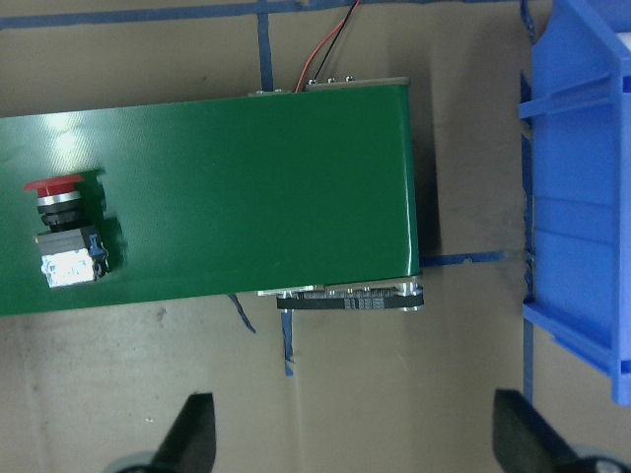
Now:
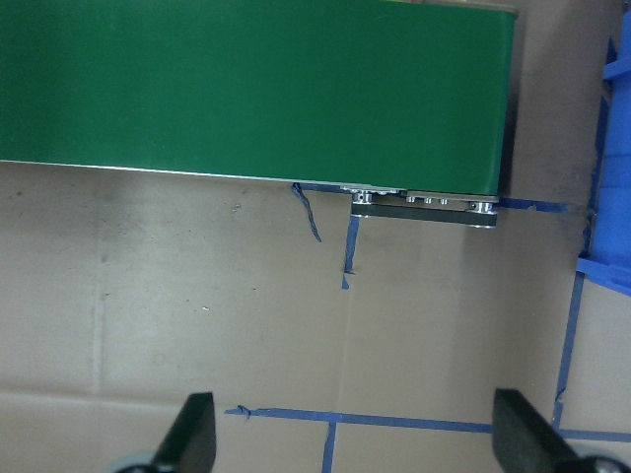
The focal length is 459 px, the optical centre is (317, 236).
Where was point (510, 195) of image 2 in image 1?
[443, 252]
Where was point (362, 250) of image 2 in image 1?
[300, 334]
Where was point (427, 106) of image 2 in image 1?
[330, 196]
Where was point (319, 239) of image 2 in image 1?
[254, 330]
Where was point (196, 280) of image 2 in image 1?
[134, 393]
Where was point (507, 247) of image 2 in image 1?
[449, 305]
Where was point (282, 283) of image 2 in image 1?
[224, 380]
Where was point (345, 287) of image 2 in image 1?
[289, 373]
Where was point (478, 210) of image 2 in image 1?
[403, 291]
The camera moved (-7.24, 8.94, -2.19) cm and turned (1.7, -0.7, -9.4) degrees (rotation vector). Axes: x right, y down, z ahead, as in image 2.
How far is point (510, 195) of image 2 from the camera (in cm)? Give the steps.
Match in image 1: (443, 252)
Lens distortion: small
With the camera's turn undone = (443, 252) rotated by (-1.7, 0.7, 9.4) degrees = (444, 287)
Shift in y = 287 − 195 = 92 px
Pixels from centre = 287 − 236 = 51 px
Depth = (focal length × move down − pixels from centre × move ahead) / shift = (459 × 8.94 − 51 × (-2.19)) / 92 = (4103.46 − (-111.69)) / 92 = 4215.15 / 92 = 45.8 cm
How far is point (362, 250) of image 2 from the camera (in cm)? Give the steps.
Match in image 1: (300, 334)
Lens distortion: small
With the camera's turn undone = (300, 334) rotated by (-1.7, 0.7, 9.4) degrees = (289, 345)
Shift in y = 345 − 250 = 95 px
Pixels from centre = 345 − 236 = 109 px
Depth = (focal length × move down − pixels from centre × move ahead) / shift = (459 × 8.94 − 109 × (-2.19)) / 95 = (4103.46 − (-238.71)) / 95 = 4342.17 / 95 = 45.7 cm
